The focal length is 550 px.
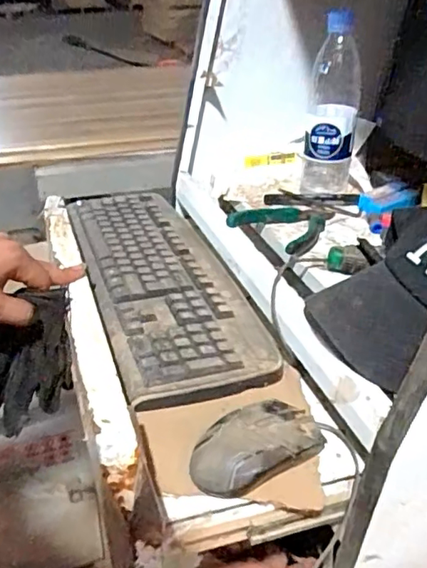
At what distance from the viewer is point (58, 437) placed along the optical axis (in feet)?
3.750

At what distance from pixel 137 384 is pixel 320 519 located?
0.190 m

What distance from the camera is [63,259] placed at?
611mm

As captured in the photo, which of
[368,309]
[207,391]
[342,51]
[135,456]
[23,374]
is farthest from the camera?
[342,51]

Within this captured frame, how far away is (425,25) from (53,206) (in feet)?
1.706

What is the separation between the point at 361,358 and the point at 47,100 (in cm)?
219.7

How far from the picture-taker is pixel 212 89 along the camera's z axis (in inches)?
30.53

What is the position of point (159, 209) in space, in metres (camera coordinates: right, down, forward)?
(-0.081, -0.108, 0.799)

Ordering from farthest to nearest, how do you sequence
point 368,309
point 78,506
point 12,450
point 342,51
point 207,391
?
point 78,506, point 12,450, point 342,51, point 207,391, point 368,309

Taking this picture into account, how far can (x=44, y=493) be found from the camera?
3.922 ft

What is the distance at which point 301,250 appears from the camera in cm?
63.3

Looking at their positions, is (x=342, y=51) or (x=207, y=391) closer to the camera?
(x=207, y=391)

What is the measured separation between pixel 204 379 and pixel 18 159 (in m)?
1.368

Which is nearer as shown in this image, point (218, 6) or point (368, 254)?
point (368, 254)

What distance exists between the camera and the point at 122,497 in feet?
1.152

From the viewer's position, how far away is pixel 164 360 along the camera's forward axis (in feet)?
1.675

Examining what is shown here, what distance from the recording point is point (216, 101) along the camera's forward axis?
0.788 meters

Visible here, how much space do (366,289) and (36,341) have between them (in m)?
0.315

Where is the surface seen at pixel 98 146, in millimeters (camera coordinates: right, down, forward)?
(-378, -450, 1775)

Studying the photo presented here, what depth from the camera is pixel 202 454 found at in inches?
16.32

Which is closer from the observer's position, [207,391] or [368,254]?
[207,391]

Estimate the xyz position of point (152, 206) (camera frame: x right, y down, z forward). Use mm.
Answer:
(-93, -115, 812)

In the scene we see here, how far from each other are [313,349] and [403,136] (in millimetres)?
468
